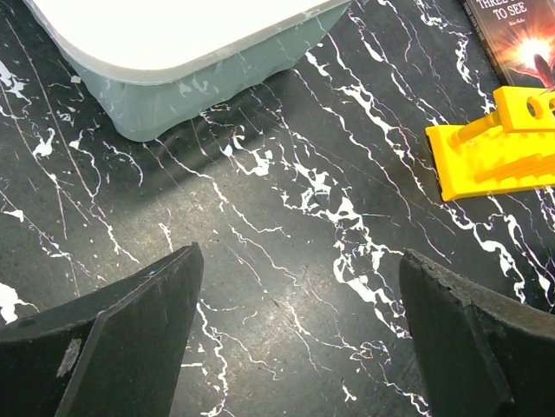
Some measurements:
Operator: From the tips of the fingers, how far forward along the approach axis is the yellow holed rack at pixel <506, 154> (centimetres)? Answer in JSON.
Robot: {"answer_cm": 21.0}
Operator: Determine whether the yellow holed rack at pixel <506, 154> is positioned to the right of the gripper in the frame. Answer in JSON.
Robot: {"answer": true}
